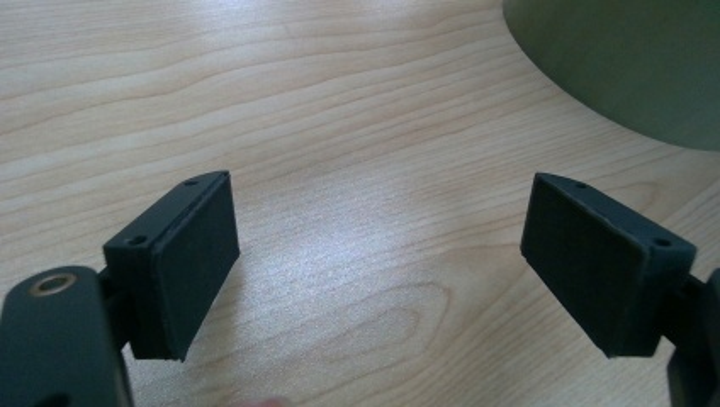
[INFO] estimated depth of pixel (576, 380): 10.9cm
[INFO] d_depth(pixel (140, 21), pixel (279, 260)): 4.5cm
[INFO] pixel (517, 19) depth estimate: 19.9cm
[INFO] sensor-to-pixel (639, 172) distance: 16.2cm
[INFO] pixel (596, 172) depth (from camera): 15.7cm
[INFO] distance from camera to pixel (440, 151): 14.7cm
